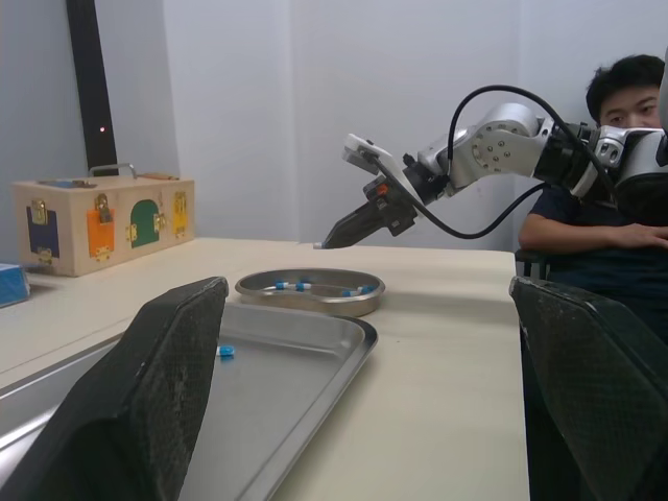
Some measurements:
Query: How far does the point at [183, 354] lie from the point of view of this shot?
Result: about 7.2 cm
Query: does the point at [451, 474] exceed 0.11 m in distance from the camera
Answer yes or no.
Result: yes
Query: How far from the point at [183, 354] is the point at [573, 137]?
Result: about 39.0 cm
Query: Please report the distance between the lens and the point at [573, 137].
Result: about 36.1 cm
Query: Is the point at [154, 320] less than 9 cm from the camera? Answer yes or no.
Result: yes
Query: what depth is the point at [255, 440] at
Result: about 23.3 cm
